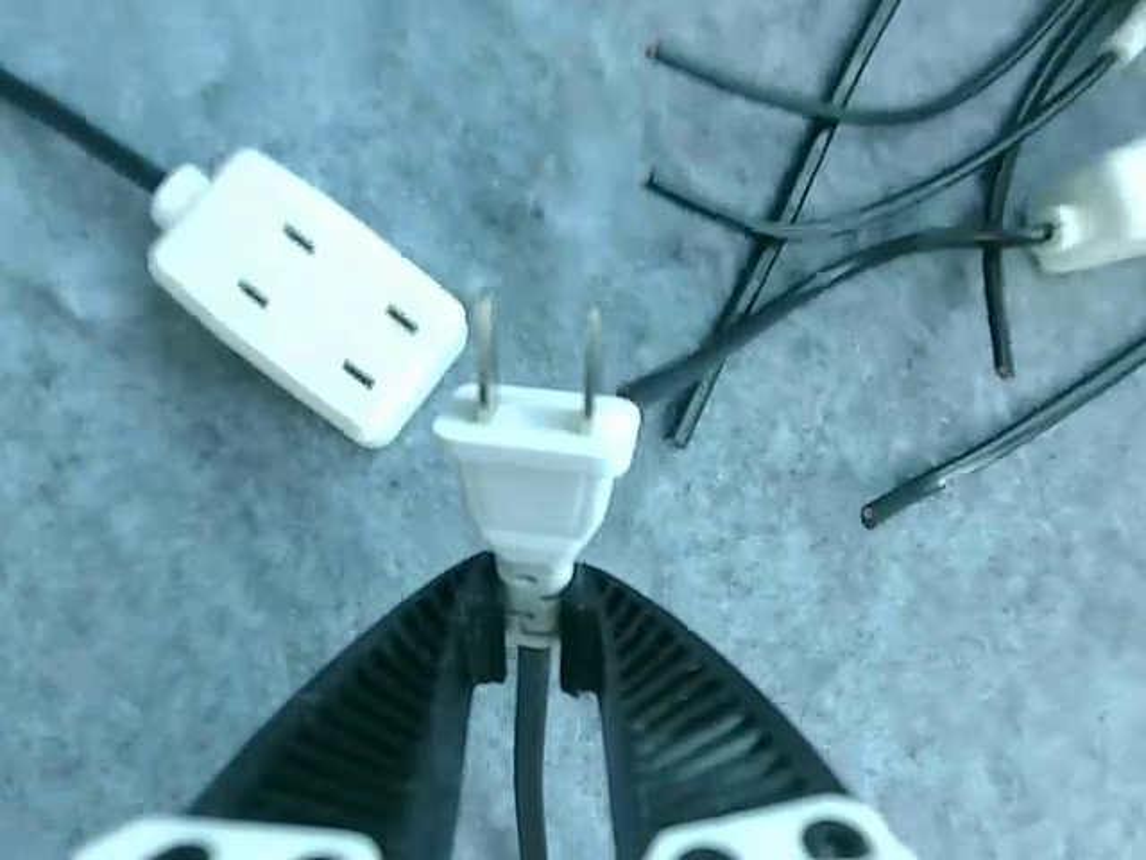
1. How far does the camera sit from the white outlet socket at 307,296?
The z-distance from the camera to the white outlet socket at 307,296 is 13.6 centimeters.
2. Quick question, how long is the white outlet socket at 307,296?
Measured end to end, the white outlet socket at 307,296 is approximately 5.7 centimeters.
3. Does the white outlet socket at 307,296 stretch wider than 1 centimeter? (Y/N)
Y
